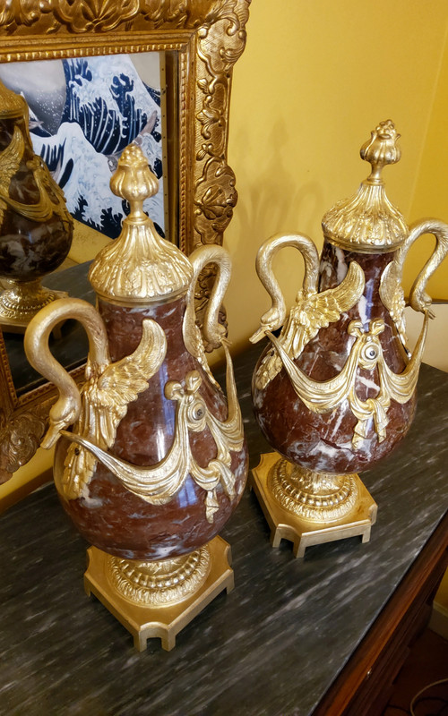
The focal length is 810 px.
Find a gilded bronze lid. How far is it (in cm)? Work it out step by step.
Pixel: (139, 244)
Endpoints: (130, 144), (142, 302)
Size in pixels = √((142 − 130)² + (302 − 144)²) = 158 px
Actual size ≈ 12.7 cm
Depth = focal length × actual size / size in pixels = 810 × 12.7 / 158 = 65.1 cm
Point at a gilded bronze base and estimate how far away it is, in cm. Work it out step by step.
Pixel: (152, 586)
Endpoints: (88, 595), (233, 579)
Size in pixels = √((233 − 88)² + (595 − 579)²) = 146 px
Actual size ≈ 14.8 cm
Depth = focal length × actual size / size in pixels = 810 × 14.8 / 146 = 82.1 cm
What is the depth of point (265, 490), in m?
0.961
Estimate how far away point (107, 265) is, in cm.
66.0
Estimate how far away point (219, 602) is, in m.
0.856
